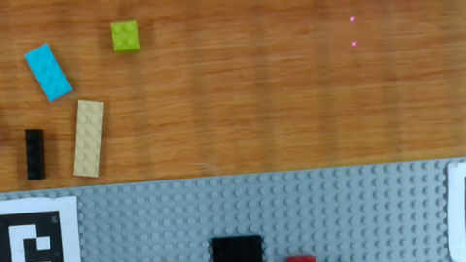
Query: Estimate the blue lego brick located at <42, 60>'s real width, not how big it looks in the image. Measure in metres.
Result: 0.016
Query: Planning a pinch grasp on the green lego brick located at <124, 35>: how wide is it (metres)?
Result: 0.017
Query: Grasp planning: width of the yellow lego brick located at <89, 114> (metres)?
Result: 0.016
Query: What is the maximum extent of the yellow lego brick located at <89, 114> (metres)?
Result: 0.047
